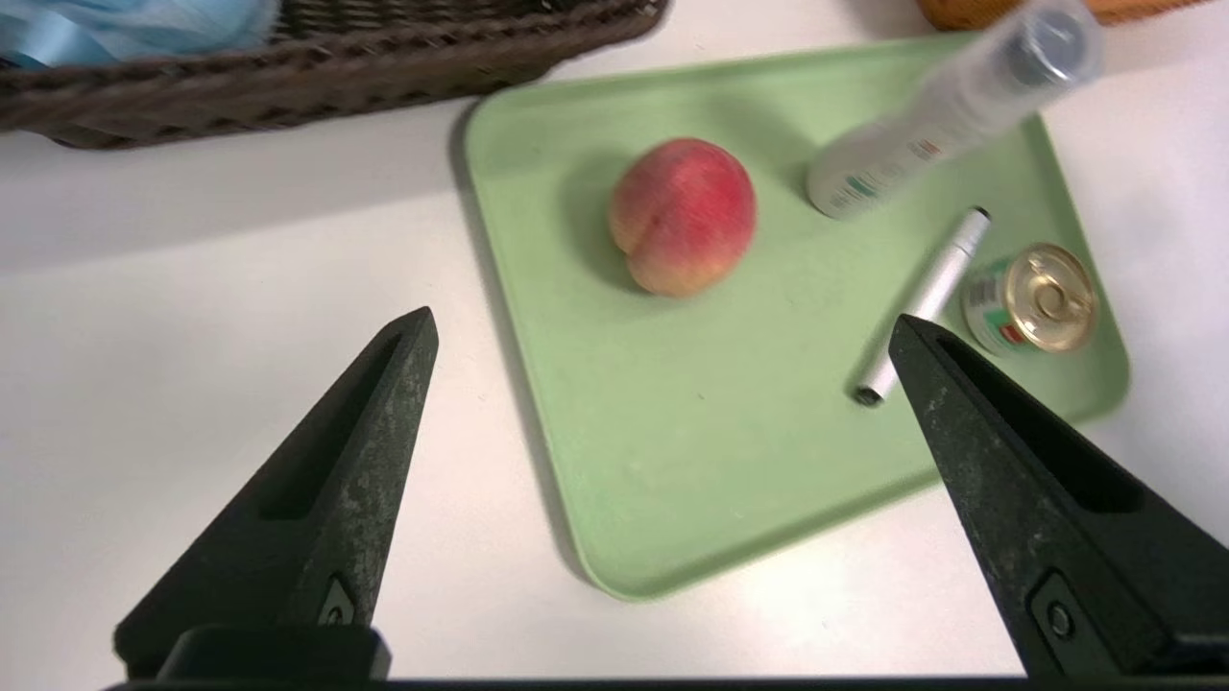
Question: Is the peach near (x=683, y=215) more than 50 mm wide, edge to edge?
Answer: yes

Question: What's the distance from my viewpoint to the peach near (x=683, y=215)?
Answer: The peach near (x=683, y=215) sits about 0.268 m away.

